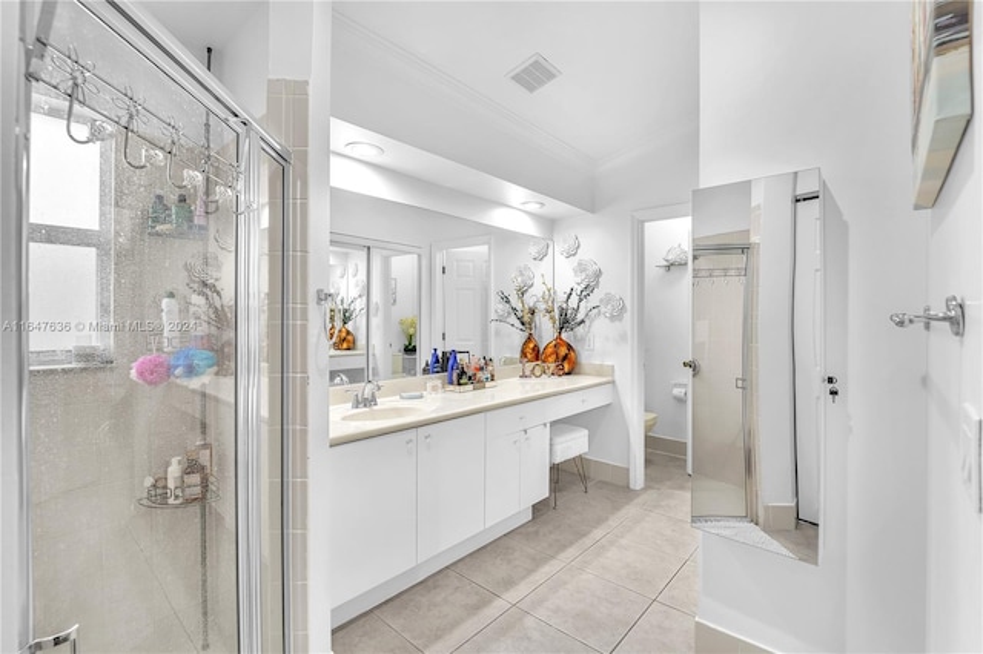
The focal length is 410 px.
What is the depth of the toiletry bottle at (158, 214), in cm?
83.5
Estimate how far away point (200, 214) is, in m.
0.962
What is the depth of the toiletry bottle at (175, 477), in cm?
93.1
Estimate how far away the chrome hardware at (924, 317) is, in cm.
67.8
